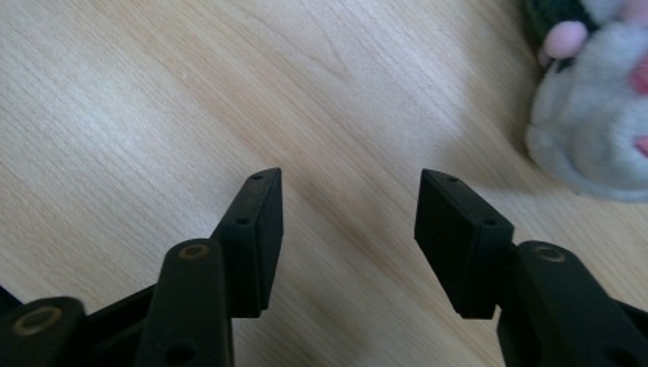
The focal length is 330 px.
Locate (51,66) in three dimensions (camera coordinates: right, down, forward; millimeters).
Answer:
(-90, -39, 110)

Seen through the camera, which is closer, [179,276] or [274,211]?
[179,276]

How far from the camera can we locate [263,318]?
0.119 metres

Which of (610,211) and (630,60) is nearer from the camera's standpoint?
(630,60)

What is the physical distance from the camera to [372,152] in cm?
11.9

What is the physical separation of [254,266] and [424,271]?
0.240 ft

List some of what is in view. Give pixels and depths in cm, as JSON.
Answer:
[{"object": "plush", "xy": [593, 98], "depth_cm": 8.4}]

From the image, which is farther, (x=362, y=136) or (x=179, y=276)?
(x=362, y=136)

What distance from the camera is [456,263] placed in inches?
3.09

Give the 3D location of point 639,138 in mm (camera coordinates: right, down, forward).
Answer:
(71, -10, 74)

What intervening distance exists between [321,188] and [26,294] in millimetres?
106

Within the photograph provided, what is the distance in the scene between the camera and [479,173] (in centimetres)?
12.2

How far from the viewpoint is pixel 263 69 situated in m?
0.115

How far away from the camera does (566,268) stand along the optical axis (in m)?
0.064

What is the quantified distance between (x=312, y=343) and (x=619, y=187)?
0.343ft

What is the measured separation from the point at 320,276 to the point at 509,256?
6.6cm

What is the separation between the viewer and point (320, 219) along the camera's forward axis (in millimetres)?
119

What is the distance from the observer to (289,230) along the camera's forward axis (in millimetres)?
118
